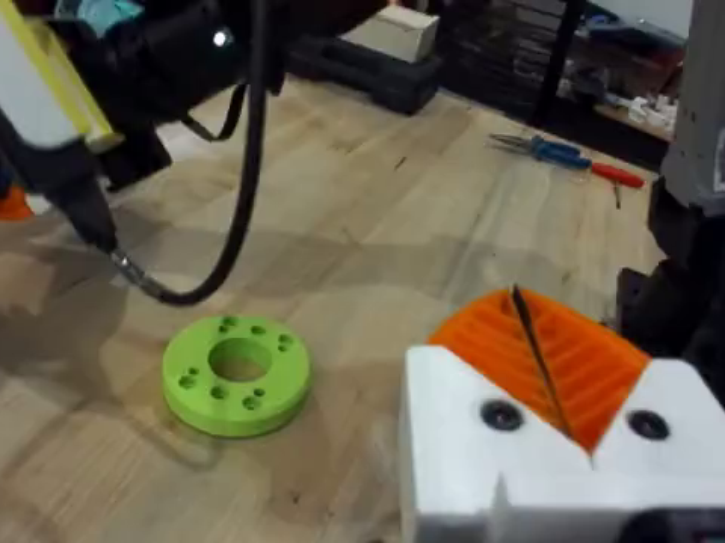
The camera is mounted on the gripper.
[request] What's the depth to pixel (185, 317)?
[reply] The depth is 41.9 centimetres.
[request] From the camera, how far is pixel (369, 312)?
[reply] Somewhere near 47.1 centimetres.
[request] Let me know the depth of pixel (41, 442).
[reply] Close to 31.7 centimetres.
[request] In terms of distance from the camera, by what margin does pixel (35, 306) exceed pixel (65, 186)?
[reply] Around 16.9 centimetres deeper.
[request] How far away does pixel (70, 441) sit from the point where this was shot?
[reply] Its depth is about 32.2 centimetres.
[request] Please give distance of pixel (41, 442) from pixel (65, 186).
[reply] Close to 17.1 centimetres.
